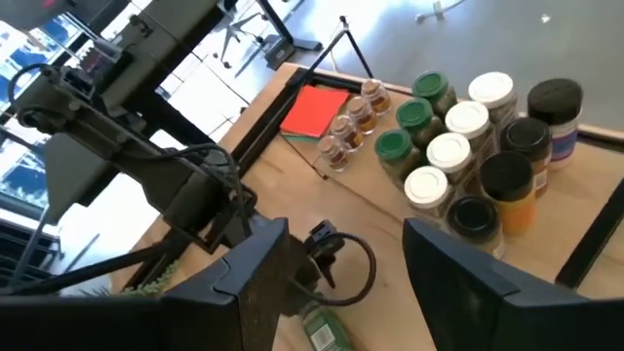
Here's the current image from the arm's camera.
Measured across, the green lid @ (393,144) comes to 4.3 cm.
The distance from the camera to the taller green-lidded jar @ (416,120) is 38.2 cm.
